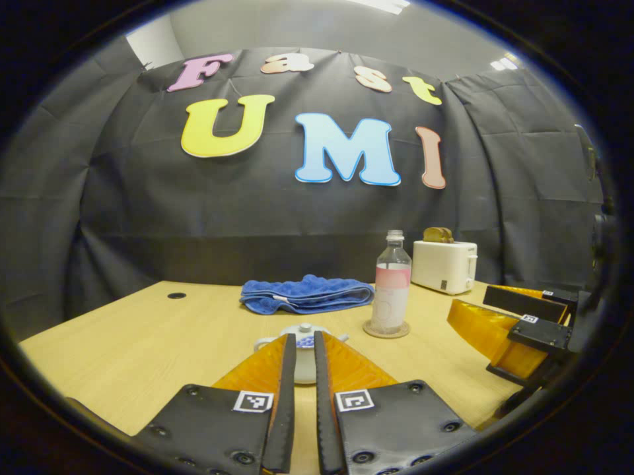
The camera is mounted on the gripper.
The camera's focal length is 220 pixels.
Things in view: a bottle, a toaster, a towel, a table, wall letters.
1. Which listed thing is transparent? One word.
Bottle
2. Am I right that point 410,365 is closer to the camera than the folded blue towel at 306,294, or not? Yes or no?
Yes.
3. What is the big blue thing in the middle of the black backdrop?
It's a large letter M.
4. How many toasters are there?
Just one.
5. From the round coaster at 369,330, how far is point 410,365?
13.5 cm.
